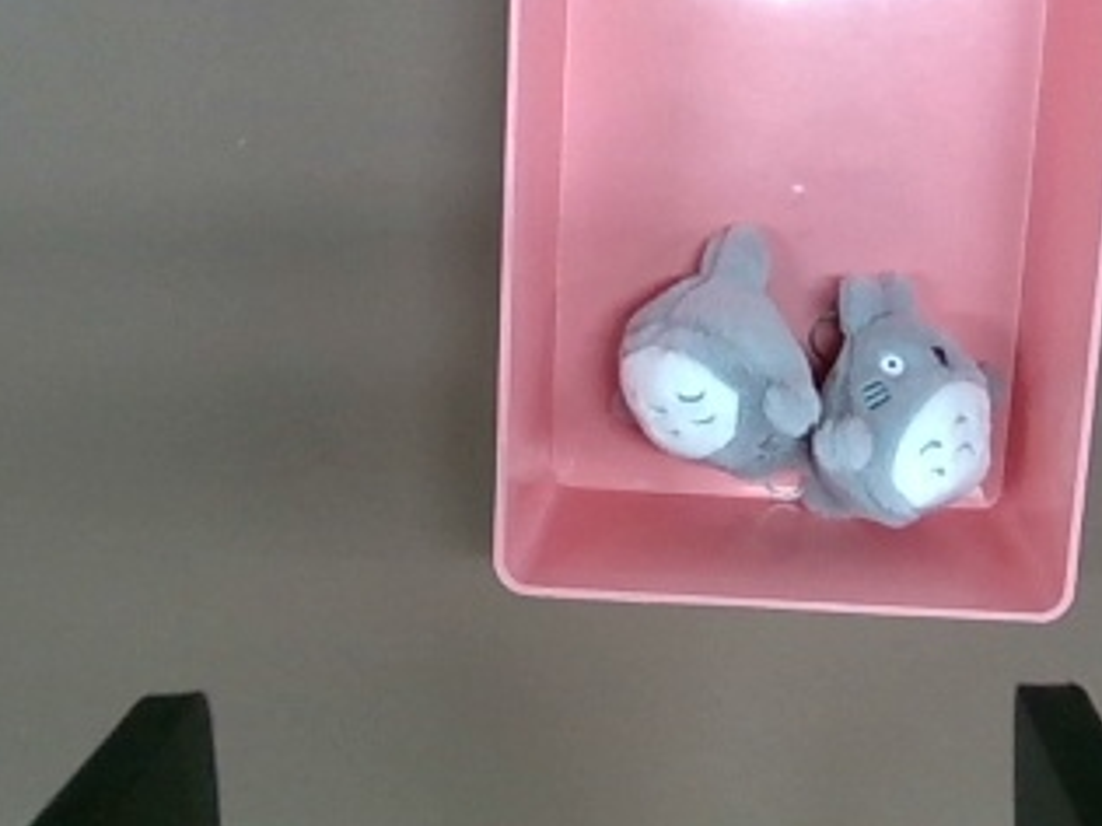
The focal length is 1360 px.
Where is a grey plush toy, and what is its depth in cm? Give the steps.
Pixel: (715, 372)
Edge pixels: (680, 280), (751, 478)
Span in the image = √((751 − 680)² + (478 − 280)²) = 210 px
Actual span ≈ 9.2 cm
Distance = focal length × actual span ÷ span in the image = 1360 × 9.2 ÷ 210 = 59.6 cm
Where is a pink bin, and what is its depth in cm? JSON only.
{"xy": [841, 36], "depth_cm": 62.1}
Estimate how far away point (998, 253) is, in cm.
63.5
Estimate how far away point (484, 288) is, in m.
0.644
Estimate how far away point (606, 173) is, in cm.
63.5
